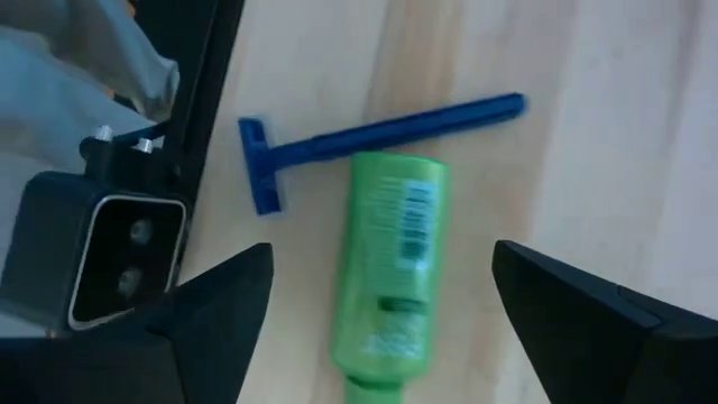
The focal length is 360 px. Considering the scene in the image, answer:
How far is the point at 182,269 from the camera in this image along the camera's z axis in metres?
0.15

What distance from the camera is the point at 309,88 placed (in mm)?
150

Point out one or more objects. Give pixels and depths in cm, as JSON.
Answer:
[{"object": "blue T-headed razor", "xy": [370, 137], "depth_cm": 14.1}, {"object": "bright green little bottle", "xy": [390, 269], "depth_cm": 12.1}]

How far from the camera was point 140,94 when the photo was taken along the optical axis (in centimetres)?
15.3

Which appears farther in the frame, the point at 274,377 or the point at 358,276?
the point at 274,377

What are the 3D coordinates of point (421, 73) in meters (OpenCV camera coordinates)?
(0.026, -0.052, 0.146)

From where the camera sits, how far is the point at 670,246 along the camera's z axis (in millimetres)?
136

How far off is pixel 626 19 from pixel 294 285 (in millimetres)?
167

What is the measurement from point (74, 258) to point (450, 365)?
0.13 m

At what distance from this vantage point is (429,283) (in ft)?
0.39

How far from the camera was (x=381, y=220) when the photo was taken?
0.12 meters

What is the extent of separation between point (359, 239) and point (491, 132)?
0.07 meters

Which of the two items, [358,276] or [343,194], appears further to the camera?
[343,194]

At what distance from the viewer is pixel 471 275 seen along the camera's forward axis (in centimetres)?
14.2

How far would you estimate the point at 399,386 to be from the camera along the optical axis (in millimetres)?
130

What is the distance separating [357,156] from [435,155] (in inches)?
1.38

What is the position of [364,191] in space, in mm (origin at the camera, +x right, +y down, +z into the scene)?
(2, -4, 124)
